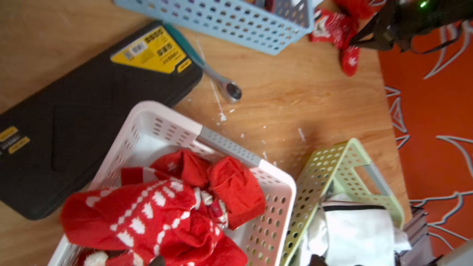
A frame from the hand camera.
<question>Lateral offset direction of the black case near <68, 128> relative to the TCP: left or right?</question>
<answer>left</answer>
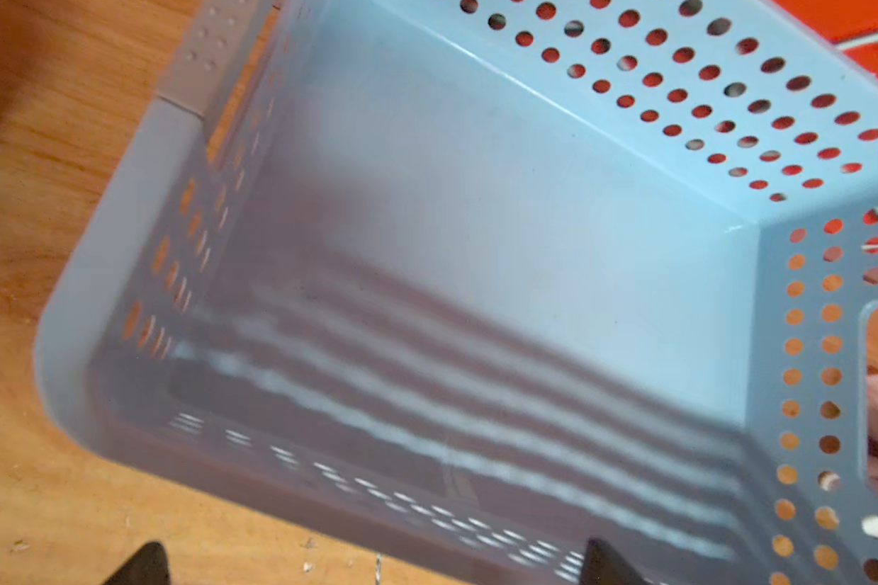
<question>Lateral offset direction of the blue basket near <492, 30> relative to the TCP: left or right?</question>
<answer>right</answer>
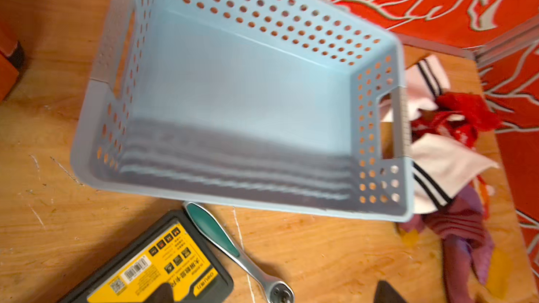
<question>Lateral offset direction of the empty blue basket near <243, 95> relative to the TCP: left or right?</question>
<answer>left</answer>
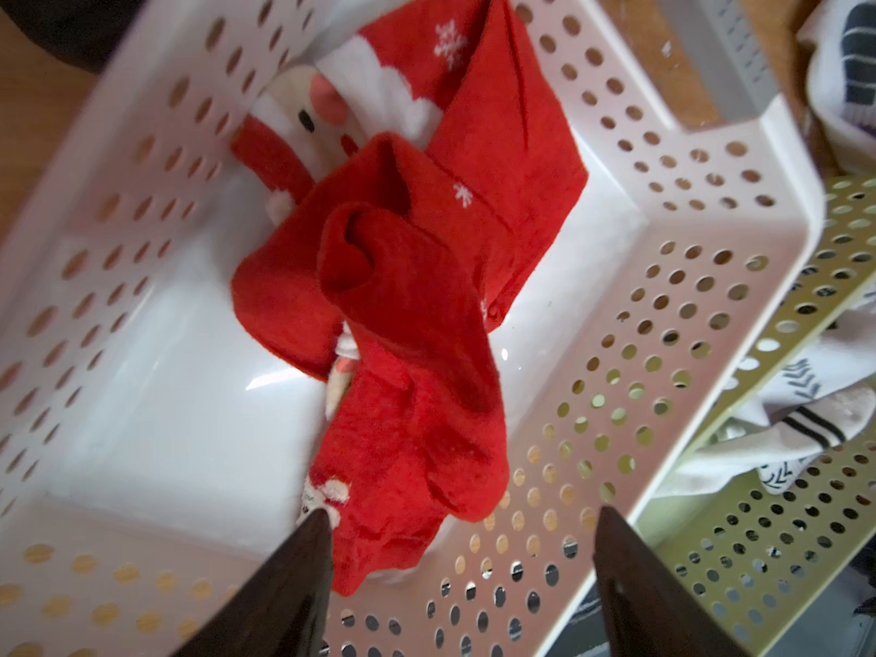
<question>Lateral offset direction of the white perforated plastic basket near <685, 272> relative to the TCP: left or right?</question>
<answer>right</answer>
